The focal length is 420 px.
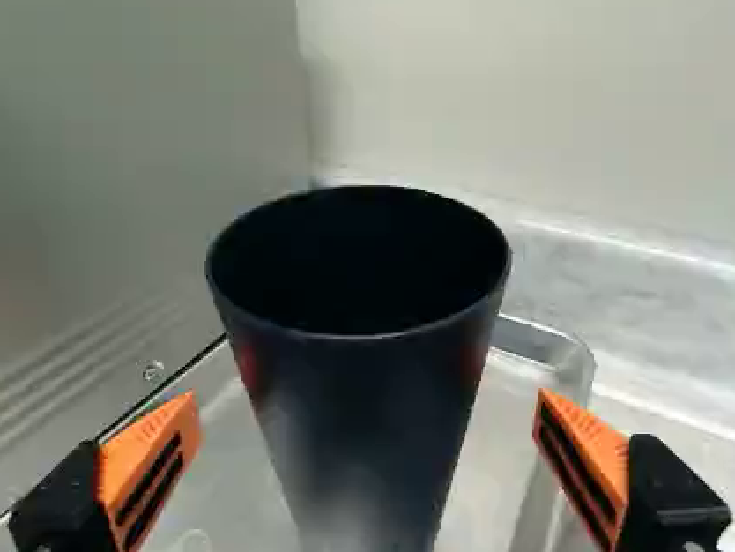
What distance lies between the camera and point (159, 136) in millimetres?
218

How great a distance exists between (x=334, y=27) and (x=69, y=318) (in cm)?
28.5

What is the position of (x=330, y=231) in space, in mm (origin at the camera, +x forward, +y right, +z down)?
(166, -15, -17)

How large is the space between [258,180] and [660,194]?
0.27 m

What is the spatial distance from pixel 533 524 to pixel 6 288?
10.56 inches

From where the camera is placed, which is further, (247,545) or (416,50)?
(416,50)

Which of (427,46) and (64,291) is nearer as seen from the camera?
(64,291)

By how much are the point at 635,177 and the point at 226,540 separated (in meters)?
0.35

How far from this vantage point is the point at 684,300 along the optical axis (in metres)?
0.29

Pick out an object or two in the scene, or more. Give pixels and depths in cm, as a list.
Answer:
- cup (365,376): 9.7 cm

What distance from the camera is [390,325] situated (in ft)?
0.60

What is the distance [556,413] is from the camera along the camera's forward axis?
0.502 feet

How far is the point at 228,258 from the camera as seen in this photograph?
131 mm

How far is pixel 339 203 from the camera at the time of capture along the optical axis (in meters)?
0.16

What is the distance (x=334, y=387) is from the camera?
0.329ft

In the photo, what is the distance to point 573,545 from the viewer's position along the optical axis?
0.23m

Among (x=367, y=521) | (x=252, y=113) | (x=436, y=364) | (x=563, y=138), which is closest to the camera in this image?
(x=436, y=364)

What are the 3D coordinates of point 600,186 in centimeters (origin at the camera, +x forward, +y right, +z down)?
(30.5, 16.5, -6.3)
